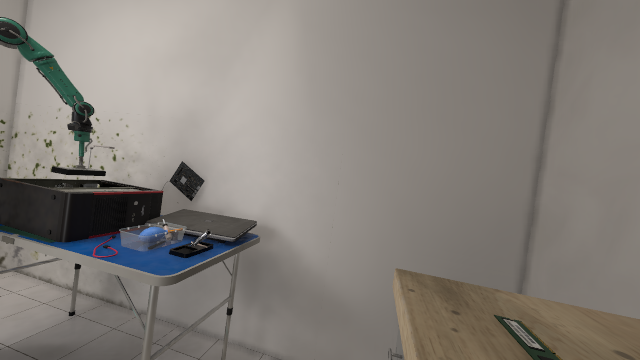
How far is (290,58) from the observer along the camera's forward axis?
1364 mm

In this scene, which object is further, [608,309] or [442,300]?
[608,309]

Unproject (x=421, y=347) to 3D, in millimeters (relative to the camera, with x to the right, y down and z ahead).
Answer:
(95, 156, 222)

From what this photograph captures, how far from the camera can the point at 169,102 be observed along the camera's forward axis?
1.549m

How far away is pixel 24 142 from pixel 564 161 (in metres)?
3.396

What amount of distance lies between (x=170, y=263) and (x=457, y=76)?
57.02 inches

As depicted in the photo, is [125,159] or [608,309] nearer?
[608,309]

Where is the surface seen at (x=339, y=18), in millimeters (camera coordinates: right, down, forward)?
(107, -883, 1303)

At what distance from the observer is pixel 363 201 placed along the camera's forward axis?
4.113 feet

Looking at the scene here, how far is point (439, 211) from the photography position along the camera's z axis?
1169mm

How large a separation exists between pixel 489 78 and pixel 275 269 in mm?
1469

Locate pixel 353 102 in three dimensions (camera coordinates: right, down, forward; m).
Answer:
(0.179, -0.415, 1.276)

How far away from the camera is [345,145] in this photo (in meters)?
1.281

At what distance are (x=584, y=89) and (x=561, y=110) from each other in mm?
115

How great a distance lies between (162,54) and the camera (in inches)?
61.79

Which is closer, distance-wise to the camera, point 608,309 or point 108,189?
point 608,309

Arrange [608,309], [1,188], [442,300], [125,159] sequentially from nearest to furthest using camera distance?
1. [442,300]
2. [608,309]
3. [1,188]
4. [125,159]

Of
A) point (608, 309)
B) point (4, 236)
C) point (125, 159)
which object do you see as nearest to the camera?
point (608, 309)

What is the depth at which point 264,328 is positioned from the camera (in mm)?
1366

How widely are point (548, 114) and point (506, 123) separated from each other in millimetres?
164

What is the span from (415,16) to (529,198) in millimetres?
1037

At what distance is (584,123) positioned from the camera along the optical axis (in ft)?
2.858

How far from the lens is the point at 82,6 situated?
1.742 metres
